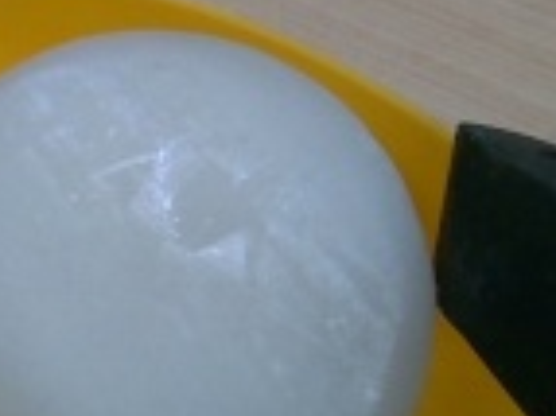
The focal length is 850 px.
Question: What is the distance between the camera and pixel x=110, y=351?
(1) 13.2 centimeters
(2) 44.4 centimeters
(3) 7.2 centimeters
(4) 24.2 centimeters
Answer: 3

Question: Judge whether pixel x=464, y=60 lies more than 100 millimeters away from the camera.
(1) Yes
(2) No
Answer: 1

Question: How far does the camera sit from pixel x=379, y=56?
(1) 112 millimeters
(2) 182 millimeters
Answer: 2

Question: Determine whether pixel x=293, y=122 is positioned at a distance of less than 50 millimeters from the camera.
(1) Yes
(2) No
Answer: 2

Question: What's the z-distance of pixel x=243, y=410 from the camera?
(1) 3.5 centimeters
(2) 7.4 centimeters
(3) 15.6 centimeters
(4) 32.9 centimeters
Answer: 2

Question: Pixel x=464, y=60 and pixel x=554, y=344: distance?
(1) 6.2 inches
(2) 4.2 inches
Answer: 2

